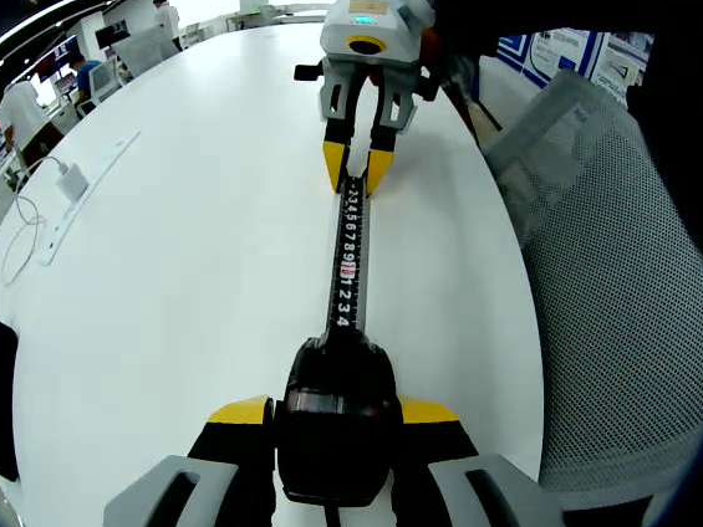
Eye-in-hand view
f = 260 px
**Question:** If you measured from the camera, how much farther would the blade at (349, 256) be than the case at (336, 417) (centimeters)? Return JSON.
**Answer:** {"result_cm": 13.2}

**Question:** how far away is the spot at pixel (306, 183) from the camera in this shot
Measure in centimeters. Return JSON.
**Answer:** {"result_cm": 25.8}

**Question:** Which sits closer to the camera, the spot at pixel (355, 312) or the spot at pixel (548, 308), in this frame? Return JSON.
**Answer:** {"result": "spot at pixel (355, 312)"}

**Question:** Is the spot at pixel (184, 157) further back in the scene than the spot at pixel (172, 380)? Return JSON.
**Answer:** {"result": true}

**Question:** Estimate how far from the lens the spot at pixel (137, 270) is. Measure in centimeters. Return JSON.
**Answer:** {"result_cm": 19.2}

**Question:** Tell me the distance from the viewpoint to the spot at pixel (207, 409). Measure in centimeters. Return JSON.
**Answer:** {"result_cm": 14.2}

